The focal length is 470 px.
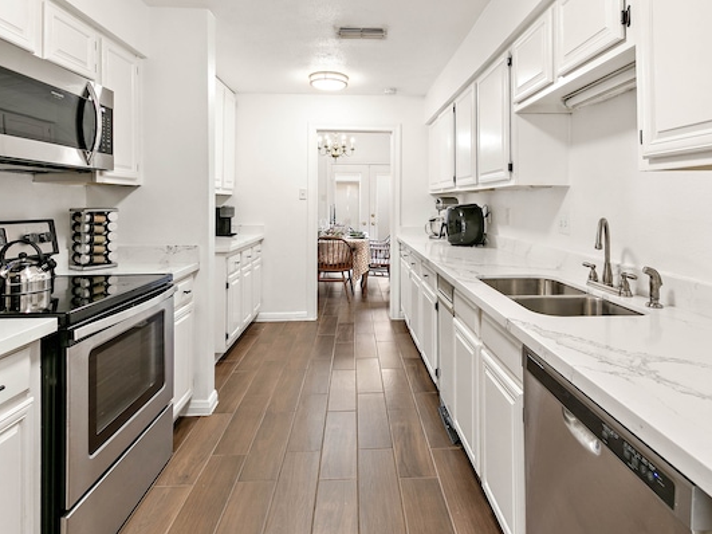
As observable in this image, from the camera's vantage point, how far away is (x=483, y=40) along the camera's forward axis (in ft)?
9.39

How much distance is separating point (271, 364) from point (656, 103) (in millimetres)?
3170

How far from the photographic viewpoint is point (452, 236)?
3.91 meters

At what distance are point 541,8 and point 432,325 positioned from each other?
187cm

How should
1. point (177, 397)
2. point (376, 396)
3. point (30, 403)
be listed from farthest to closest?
point (376, 396) > point (177, 397) > point (30, 403)

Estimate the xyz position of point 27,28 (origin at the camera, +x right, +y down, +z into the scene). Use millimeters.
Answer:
(-1292, -938, 1898)

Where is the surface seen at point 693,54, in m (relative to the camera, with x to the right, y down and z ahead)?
(0.77, -0.49, 1.05)

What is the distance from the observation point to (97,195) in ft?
9.11

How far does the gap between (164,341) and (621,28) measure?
219 cm

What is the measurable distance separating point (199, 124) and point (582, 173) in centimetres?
212

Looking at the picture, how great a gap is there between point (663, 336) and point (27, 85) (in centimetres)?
220

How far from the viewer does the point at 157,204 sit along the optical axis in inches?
111

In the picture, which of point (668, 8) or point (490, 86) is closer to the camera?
point (668, 8)

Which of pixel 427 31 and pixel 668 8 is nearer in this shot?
pixel 668 8

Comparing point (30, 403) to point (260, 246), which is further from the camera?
point (260, 246)

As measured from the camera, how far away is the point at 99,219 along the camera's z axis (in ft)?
8.38

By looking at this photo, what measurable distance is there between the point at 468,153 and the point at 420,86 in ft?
5.06

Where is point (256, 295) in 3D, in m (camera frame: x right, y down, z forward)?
(-1.01, 0.29, 4.86)

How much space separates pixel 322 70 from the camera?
413 centimetres

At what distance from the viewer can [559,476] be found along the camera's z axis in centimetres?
112

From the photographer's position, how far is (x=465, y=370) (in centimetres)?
211

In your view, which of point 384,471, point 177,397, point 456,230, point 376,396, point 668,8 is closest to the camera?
point 668,8

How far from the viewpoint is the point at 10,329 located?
4.34 feet
